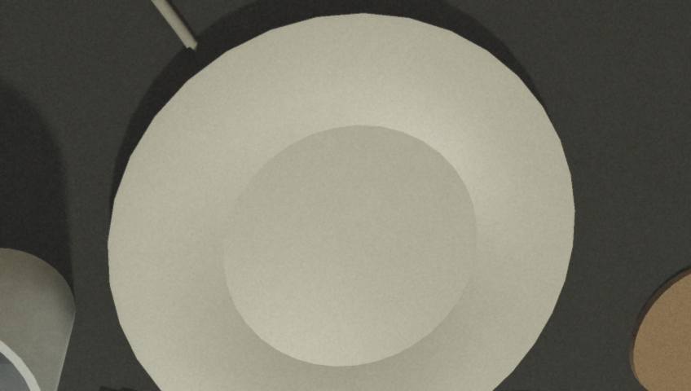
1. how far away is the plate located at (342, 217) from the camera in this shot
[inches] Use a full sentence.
The camera is separated from the plate located at (342, 217) by 10.0 inches.
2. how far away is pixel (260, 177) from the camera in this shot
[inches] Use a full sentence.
The camera is separated from pixel (260, 177) by 9.5 inches.
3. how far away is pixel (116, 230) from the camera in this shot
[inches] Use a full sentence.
The camera is separated from pixel (116, 230) by 8.7 inches.
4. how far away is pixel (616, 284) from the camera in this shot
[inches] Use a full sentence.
The camera is separated from pixel (616, 284) by 12.1 inches.
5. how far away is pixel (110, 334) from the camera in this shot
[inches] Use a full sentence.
The camera is separated from pixel (110, 334) by 9.9 inches.
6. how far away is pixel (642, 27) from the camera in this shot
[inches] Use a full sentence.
The camera is separated from pixel (642, 27) by 10.3 inches.
